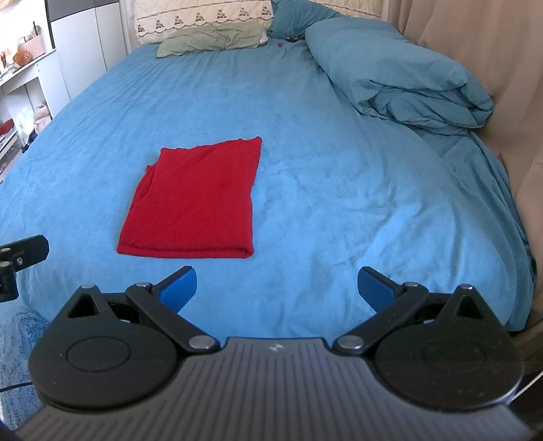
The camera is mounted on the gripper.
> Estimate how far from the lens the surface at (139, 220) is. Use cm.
41.8 centimeters from the camera.
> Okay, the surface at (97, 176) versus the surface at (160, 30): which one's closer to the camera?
The surface at (97, 176) sits closer.
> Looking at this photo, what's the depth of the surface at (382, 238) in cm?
It's 43.0 centimeters away.
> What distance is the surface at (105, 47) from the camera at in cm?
That's 119.1 centimeters.
